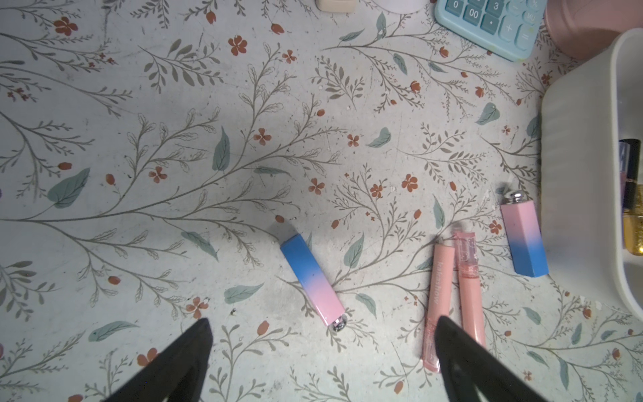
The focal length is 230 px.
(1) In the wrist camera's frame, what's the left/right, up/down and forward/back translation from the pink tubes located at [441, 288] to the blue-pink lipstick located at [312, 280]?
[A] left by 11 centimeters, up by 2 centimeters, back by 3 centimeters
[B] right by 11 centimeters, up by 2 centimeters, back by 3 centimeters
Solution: [A]
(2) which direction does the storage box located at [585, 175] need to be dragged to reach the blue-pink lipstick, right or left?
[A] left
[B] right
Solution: [A]
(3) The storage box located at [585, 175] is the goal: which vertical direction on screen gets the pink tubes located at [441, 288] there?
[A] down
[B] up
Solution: [B]
